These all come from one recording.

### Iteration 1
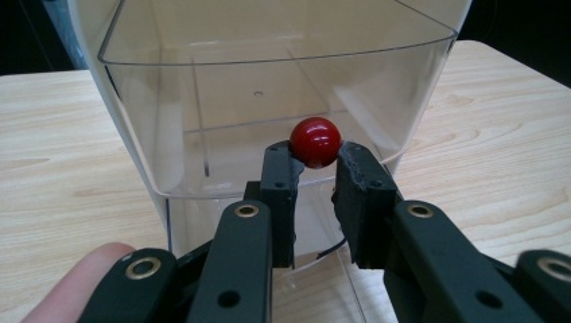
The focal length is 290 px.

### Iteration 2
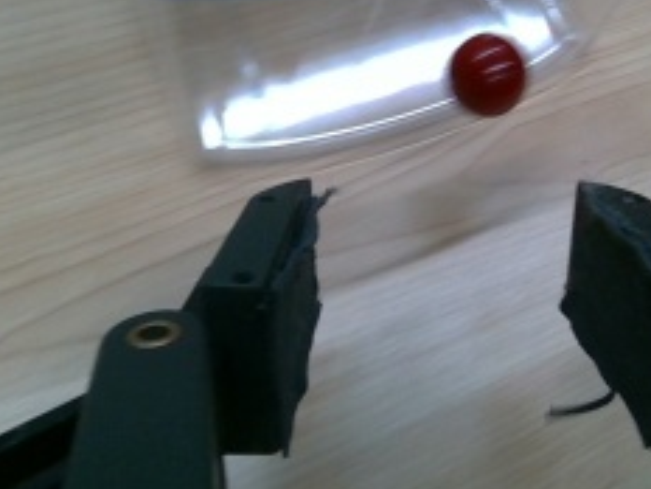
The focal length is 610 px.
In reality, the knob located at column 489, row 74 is 1.7 centimeters wide.
